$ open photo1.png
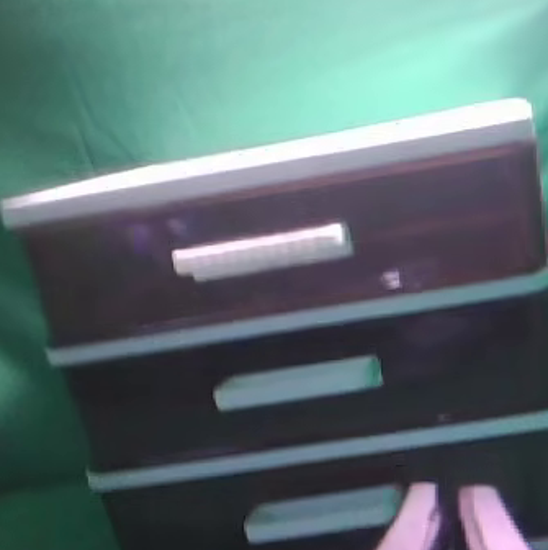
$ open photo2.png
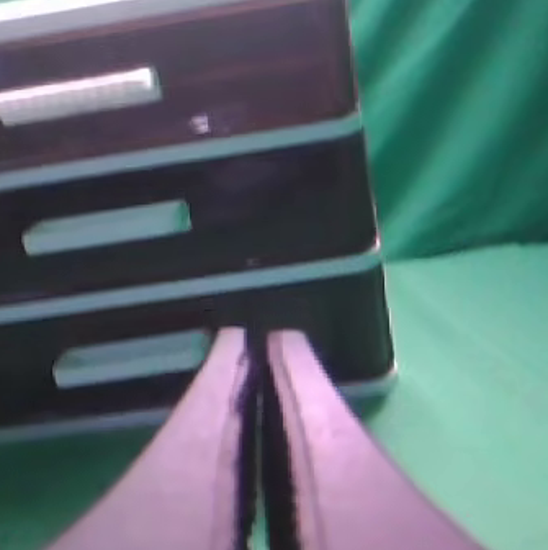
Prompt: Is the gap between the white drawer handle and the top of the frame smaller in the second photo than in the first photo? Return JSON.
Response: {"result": "yes"}

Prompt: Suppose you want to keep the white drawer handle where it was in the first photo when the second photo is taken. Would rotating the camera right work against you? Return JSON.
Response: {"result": "yes"}

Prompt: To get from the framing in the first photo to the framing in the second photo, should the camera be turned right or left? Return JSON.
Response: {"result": "right"}

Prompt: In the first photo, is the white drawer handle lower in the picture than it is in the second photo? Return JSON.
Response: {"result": "yes"}

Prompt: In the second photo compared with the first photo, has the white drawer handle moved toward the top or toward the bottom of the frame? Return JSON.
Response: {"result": "toward the top"}

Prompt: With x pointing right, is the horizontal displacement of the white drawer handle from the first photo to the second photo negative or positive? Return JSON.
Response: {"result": "negative"}

